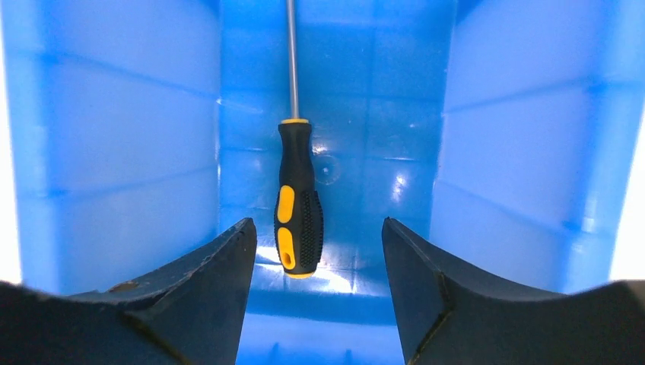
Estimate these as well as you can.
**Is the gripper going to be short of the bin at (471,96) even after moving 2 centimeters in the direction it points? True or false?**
True

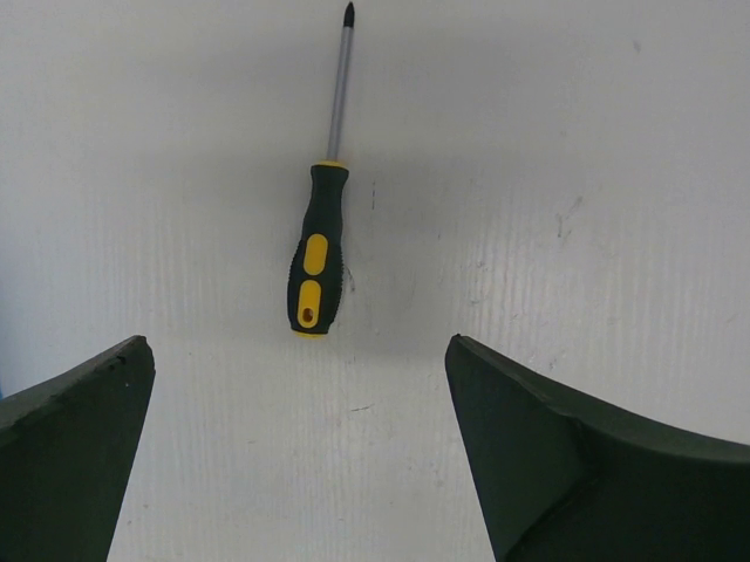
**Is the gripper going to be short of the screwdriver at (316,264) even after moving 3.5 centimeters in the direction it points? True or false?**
True

